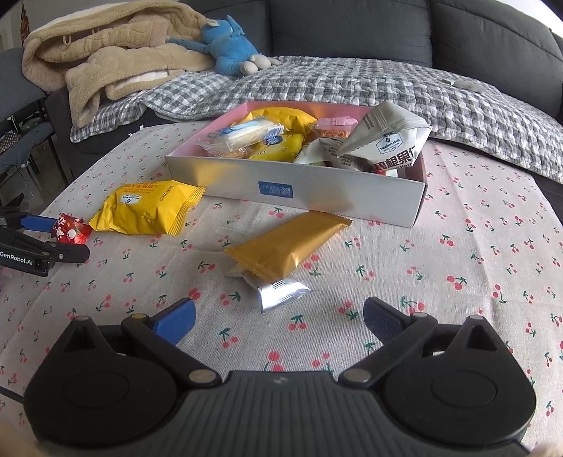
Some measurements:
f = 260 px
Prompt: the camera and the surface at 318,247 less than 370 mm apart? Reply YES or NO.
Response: YES

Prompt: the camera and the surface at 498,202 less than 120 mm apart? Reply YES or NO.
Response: NO

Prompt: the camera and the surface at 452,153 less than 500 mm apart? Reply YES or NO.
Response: YES

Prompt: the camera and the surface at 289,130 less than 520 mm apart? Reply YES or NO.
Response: YES

